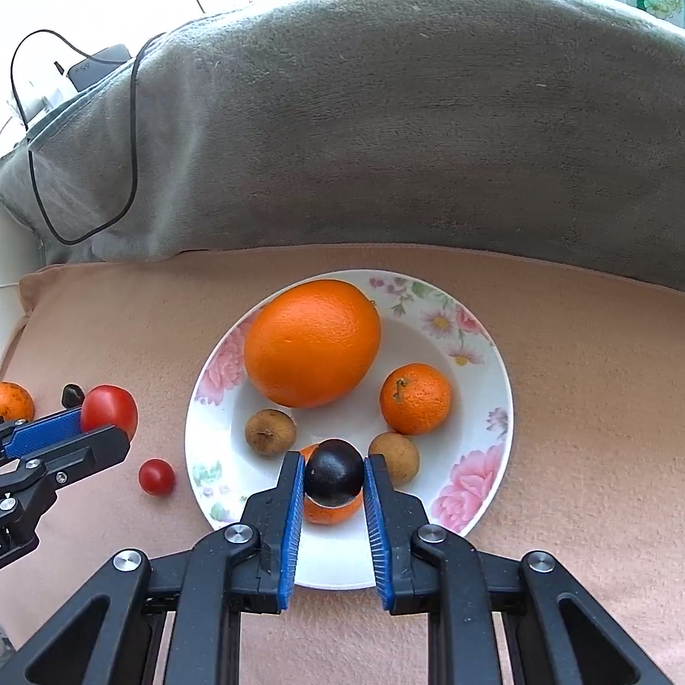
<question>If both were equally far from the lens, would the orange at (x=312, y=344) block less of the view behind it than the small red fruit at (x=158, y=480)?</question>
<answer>no</answer>
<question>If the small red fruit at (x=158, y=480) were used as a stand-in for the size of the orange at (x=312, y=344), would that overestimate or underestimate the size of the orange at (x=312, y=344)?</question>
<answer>underestimate</answer>
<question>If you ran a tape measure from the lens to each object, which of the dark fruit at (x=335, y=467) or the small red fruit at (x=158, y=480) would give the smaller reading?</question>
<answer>the dark fruit</answer>
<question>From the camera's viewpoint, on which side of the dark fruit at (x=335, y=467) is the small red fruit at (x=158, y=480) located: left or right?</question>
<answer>left</answer>
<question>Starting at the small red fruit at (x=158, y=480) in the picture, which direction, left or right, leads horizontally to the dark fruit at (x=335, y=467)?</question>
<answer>right</answer>
